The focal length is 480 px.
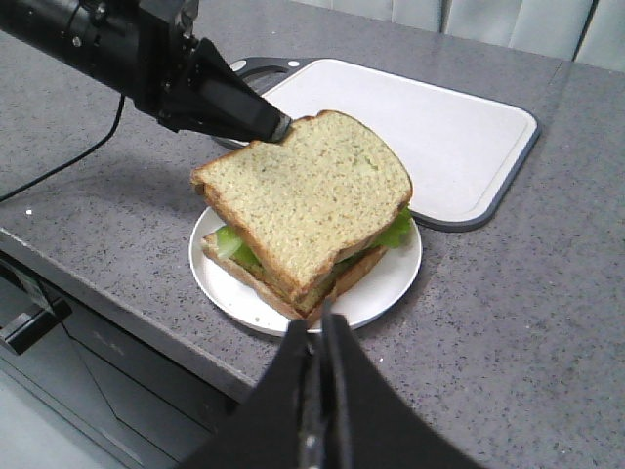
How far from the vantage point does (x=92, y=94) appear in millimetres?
605

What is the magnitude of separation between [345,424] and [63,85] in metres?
0.671

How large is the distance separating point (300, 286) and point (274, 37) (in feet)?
1.794

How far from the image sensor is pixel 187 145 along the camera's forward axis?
0.522 meters

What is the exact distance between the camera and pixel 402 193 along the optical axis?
35.0 cm

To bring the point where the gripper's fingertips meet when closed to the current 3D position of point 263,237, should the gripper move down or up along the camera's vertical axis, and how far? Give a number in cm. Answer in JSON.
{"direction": "up", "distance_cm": 2.2}

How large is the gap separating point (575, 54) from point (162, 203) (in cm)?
59.1

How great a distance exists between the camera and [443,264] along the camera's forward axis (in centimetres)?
39.2

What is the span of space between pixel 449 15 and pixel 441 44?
52mm

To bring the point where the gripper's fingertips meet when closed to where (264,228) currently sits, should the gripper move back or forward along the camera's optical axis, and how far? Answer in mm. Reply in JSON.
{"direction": "forward", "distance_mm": 207}

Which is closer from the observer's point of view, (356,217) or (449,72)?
(356,217)

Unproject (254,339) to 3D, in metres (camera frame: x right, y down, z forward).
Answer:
(-0.039, 0.082, 0.339)

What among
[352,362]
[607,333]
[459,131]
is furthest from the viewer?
[459,131]

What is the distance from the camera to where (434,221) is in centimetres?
41.9

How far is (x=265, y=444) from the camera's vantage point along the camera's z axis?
66mm

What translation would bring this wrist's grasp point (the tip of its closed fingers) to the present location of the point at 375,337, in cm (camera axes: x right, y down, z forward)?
(4.4, 4.9, 22.3)

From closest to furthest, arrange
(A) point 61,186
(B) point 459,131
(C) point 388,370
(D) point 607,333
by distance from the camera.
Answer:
(C) point 388,370
(D) point 607,333
(A) point 61,186
(B) point 459,131

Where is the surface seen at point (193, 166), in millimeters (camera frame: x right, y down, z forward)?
(-119, -58, 493)

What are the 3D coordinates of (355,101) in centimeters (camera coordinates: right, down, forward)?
(5.6, -14.7, 58.0)

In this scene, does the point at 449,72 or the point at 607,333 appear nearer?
the point at 607,333

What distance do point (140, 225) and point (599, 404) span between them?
0.372 metres

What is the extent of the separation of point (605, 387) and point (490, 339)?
7.4 cm

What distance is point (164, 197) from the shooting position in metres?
0.456

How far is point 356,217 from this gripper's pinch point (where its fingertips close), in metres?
0.222

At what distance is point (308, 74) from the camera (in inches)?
24.84

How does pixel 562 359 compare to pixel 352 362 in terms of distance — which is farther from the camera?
pixel 562 359

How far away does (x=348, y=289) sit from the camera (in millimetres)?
364
